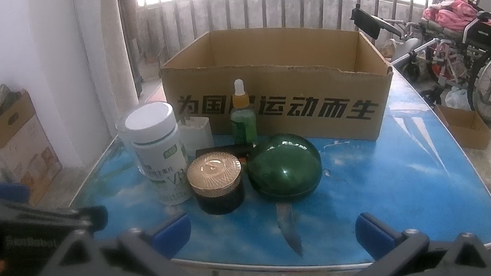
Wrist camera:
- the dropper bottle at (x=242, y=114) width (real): 3.1 centimetres.
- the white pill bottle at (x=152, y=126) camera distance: 22.1 centimetres.
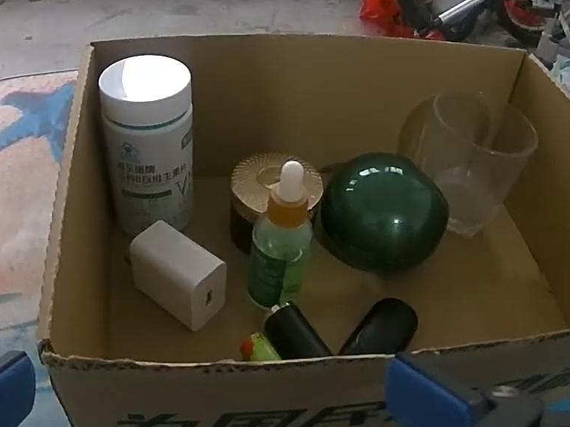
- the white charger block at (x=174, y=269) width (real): 6.6 centimetres.
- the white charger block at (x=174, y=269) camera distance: 30.7 centimetres.
